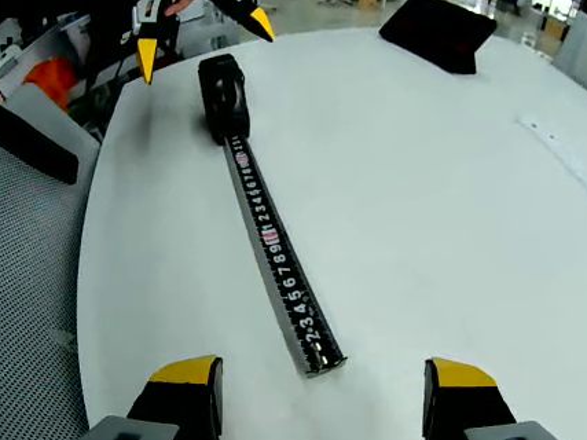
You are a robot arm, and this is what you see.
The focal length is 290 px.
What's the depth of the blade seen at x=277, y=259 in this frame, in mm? 203 millimeters.
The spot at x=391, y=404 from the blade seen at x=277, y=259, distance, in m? 0.124 meters.
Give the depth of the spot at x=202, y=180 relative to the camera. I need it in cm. 27.6 centimeters.
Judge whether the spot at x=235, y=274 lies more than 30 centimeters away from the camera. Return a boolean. False
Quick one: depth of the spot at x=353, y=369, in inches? 6.3 inches.
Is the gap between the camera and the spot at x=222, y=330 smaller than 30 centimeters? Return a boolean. True
